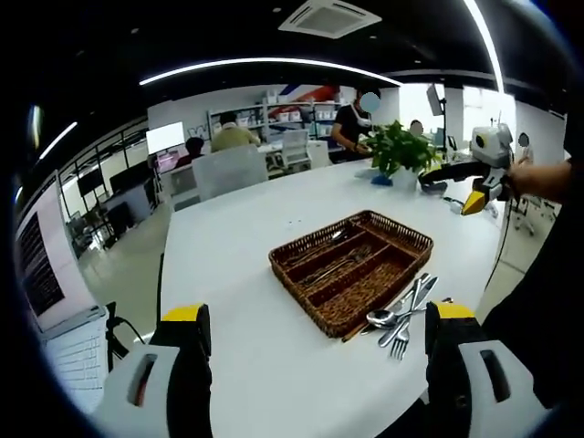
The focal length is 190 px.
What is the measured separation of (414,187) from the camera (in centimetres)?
86.0

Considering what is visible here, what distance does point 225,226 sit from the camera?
2.268 feet

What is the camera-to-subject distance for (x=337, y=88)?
4.856 metres

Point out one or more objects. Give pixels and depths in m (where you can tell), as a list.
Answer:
- white table [237, 237]: 0.616 m
- wicker cutlery tray [351, 266]

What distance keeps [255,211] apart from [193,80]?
4.708 meters

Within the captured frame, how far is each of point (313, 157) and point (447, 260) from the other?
2.915 m

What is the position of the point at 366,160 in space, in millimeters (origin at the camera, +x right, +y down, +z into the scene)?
(478, -549, 1534)

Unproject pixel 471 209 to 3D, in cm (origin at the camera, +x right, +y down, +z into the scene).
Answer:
(24.1, -2.3, 21.4)

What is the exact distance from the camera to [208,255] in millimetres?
535

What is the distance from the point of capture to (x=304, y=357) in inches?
10.59

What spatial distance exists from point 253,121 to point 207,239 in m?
4.664

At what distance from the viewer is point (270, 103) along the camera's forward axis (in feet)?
13.759

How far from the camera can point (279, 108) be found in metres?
4.374

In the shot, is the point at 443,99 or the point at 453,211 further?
the point at 443,99

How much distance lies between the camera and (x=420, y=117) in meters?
4.378

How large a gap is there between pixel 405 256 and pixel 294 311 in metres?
0.280

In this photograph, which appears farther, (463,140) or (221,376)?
(463,140)

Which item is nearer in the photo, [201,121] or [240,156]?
[240,156]
